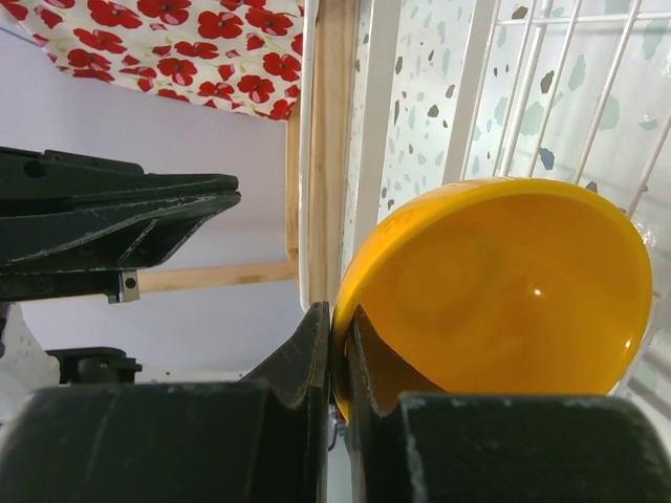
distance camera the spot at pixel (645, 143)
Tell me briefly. About 7.2 inches from the camera.
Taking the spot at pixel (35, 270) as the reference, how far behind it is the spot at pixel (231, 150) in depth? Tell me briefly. The spot at pixel (231, 150) sits 23.7 inches further back.
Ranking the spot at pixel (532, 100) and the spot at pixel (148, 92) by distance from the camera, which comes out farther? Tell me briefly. It's the spot at pixel (148, 92).
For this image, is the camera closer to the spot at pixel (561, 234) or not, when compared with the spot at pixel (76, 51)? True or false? True.
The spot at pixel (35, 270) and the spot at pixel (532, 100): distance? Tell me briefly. They're about 11.0 inches apart.
